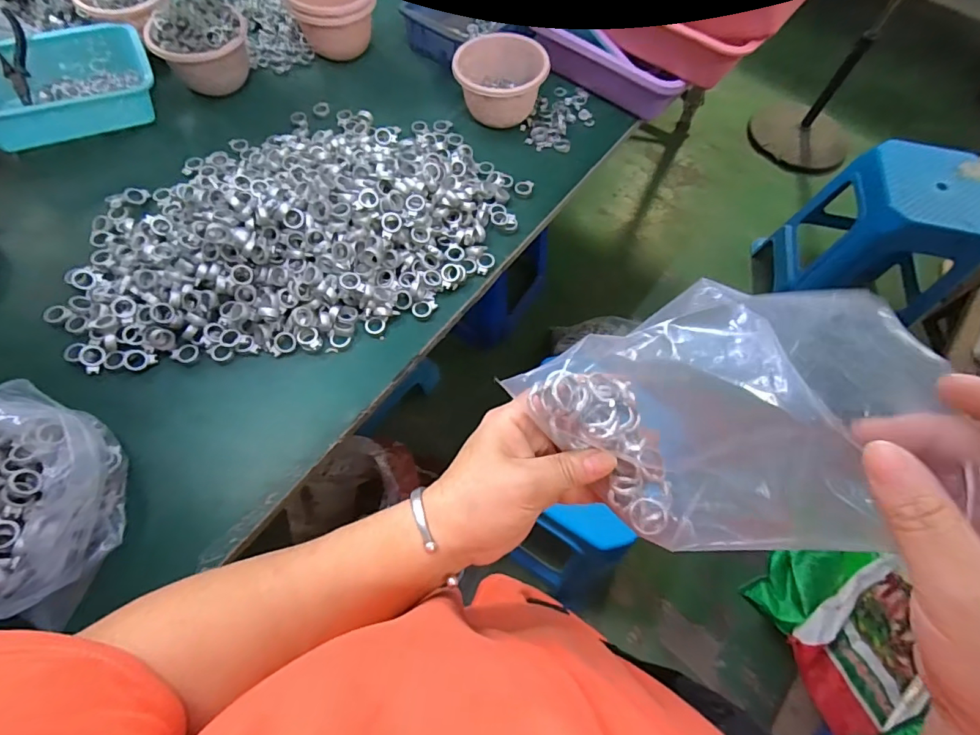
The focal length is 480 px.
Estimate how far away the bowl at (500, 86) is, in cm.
80.1
